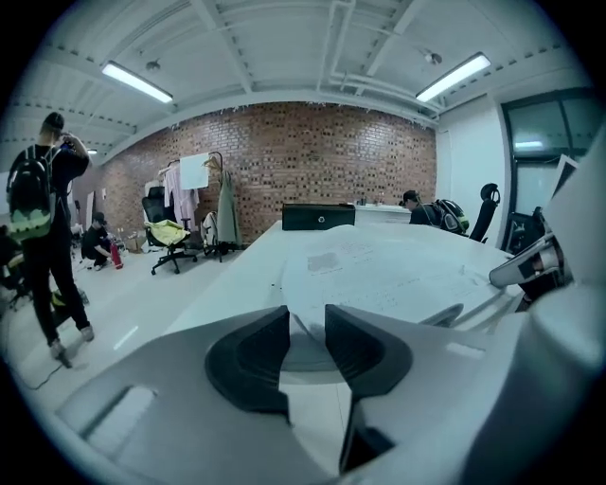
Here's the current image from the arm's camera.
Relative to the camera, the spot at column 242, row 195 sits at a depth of 2.127 m.
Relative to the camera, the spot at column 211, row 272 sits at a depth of 1.617 m.
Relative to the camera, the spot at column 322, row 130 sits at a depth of 1.863 m.
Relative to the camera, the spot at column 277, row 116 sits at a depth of 1.782 m.
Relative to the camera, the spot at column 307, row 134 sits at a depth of 1.883 m.
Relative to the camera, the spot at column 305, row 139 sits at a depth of 1.903 m.
